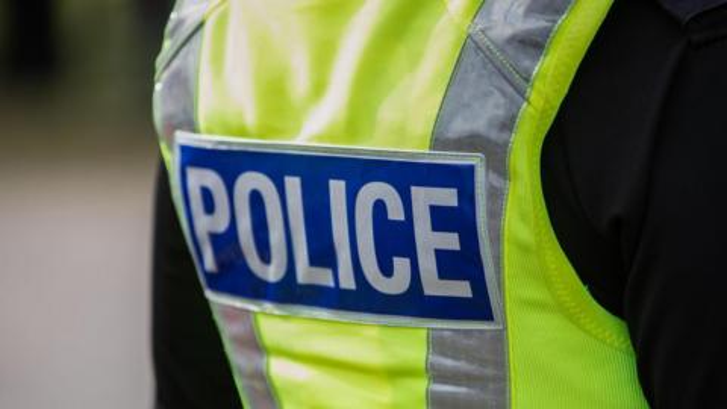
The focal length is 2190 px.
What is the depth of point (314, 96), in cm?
160.5
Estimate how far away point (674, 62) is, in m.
1.42
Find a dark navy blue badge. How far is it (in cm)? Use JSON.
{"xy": [340, 231], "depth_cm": 159.9}
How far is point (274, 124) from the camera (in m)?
1.63
